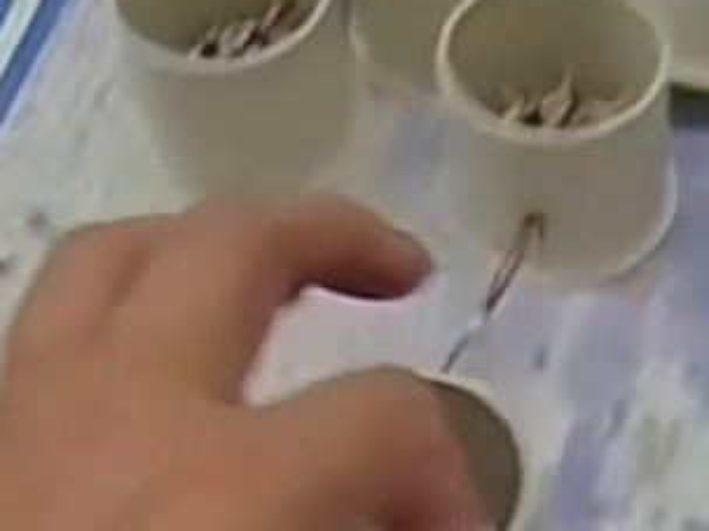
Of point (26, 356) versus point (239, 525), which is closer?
point (239, 525)

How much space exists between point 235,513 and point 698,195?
19.6cm

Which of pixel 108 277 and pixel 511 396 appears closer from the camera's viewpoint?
pixel 108 277

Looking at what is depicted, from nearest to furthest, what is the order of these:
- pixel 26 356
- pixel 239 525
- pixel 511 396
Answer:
pixel 239 525 → pixel 26 356 → pixel 511 396

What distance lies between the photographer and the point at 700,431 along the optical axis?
366 millimetres

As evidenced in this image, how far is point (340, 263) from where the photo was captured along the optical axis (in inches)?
11.64

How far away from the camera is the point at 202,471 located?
0.248 metres

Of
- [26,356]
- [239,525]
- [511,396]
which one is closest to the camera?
[239,525]

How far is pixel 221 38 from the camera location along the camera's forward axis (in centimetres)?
40.9

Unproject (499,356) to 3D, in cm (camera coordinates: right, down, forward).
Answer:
(3.3, 2.1, 38.1)

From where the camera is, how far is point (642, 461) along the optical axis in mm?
363

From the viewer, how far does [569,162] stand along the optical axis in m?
0.372

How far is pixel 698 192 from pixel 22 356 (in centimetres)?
18.9

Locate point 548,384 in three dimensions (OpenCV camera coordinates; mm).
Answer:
(43, 27, 376)

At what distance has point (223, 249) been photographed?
27.7 cm

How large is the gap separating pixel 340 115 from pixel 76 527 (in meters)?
0.197

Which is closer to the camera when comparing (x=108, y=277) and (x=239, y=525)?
(x=239, y=525)

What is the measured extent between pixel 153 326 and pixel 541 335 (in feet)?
0.446

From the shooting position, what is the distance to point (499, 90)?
398 millimetres

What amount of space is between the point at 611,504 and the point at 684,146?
102 millimetres

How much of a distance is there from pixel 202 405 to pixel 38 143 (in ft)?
0.631

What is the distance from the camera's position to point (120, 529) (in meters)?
0.241

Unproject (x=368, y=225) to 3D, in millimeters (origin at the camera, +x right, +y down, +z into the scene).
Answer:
(3, -7, 298)
